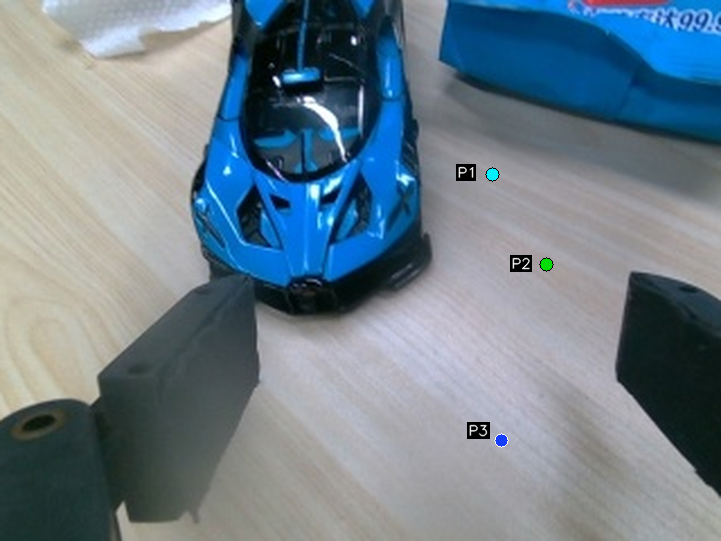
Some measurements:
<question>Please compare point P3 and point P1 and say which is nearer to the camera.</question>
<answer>point P3</answer>
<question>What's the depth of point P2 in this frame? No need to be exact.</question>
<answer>~14 centimetres</answer>
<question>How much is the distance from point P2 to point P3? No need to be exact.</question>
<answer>~5 centimetres</answer>
